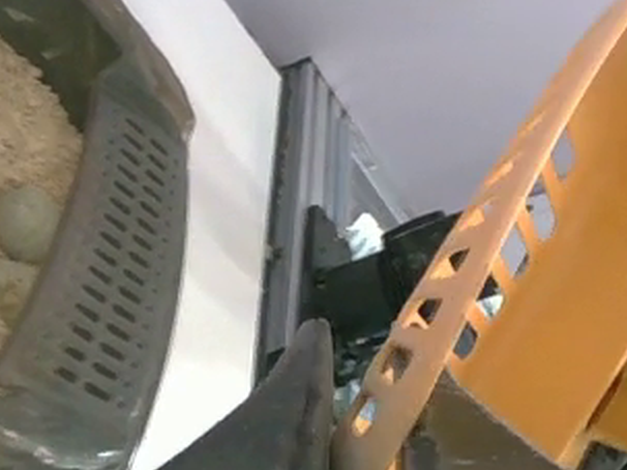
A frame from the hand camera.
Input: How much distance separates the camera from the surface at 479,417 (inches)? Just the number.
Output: 3.8
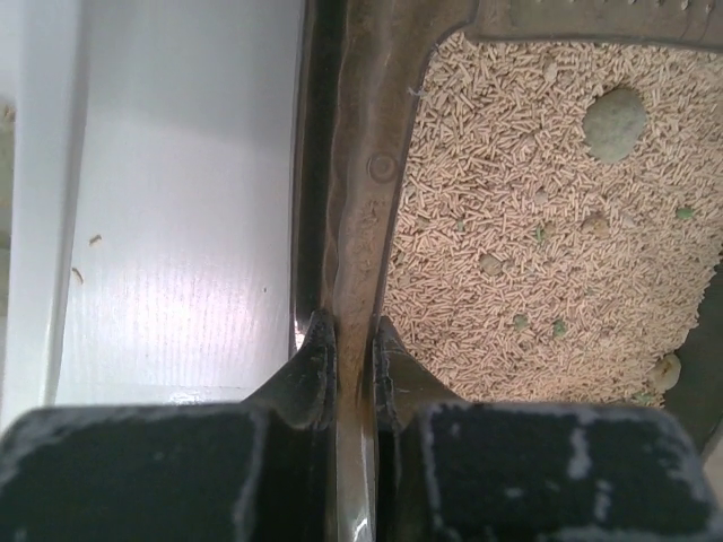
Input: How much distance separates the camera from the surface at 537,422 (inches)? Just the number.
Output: 1.3
